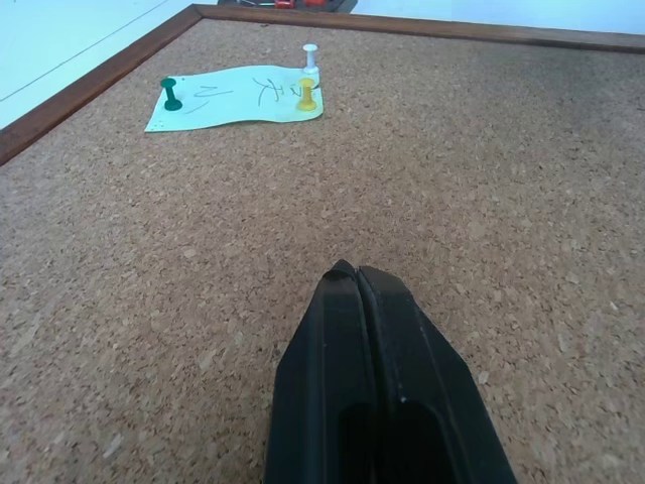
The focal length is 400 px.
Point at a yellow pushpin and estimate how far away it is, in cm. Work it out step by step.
Position in the image: (305, 105)
Opposite edges: (306, 78), (306, 110)
Apparent size = 110 - 78 = 32 px
Actual size: about 1.3 cm
Depth = focal length * actual size / apparent size = 400 * 1.3 / 32 = 16.2 cm
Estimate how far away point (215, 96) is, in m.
0.183
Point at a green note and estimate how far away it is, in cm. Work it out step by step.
Position in the image: (252, 93)
Opposite edges: (156, 102), (320, 90)
Apparent size = sqrt((320 - 156)^2 + (102 - 90)^2) = 164 px
Actual size: about 7.6 cm
Depth = focal length * actual size / apparent size = 400 * 7.6 / 164 = 18.5 cm
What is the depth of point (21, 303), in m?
0.112
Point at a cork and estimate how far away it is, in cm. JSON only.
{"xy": [471, 170], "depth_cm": 14.1}
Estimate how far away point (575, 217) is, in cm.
12.4
